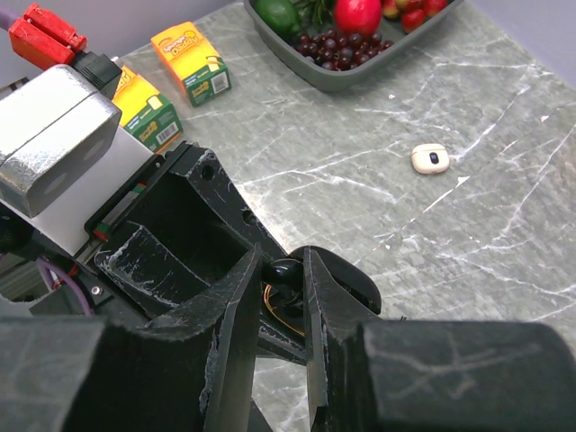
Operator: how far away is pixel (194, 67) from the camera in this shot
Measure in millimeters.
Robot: 530 mm
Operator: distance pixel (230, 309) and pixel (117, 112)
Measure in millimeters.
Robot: 81 mm
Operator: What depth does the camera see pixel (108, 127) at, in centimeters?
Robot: 12.5 cm
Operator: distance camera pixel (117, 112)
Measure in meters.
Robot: 0.121 m
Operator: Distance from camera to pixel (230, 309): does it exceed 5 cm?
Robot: yes
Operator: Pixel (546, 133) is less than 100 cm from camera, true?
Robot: yes
